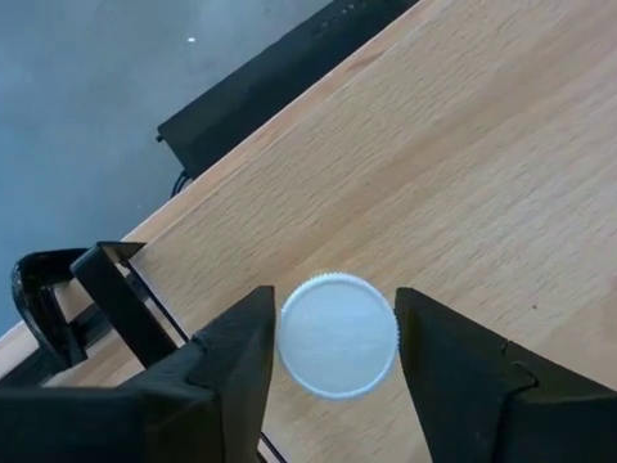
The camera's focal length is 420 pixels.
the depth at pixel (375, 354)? Somewhere near 9.1 centimeters.
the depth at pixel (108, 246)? Somewhere near 13.0 centimeters.
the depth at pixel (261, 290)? Somewhere near 10.1 centimeters.
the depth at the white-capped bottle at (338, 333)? Somewhere near 9.2 centimeters.
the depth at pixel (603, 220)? Somewhere near 14.6 centimeters.
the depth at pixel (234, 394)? Somewhere near 6.2 centimeters.
